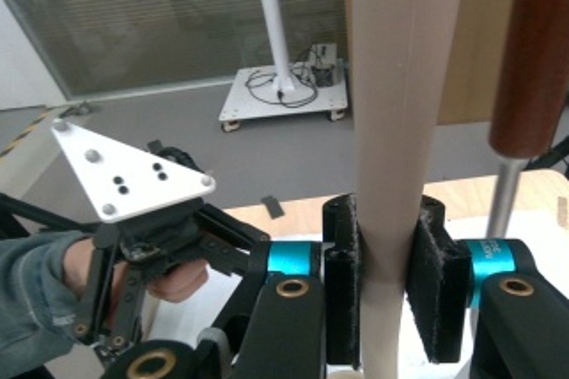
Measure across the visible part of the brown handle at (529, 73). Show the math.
Physical size ≈ 1.6 cm
Edge pixels: (502, 67), (567, 83)
Apparent size = √((567 − 502)² + (83 − 67)²) = 67 px
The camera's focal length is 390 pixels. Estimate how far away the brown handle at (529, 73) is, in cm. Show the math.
Distance = focal length × physical size / apparent size = 390 × 1.6 / 67 = 9.3 cm
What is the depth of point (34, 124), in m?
2.310
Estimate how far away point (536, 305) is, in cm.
6.5
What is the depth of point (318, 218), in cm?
56.7
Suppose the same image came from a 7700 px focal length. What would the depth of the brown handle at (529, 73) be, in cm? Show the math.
Distance = focal length × physical size / apparent size = 7700 × 1.6 / 67 = 183.9 cm
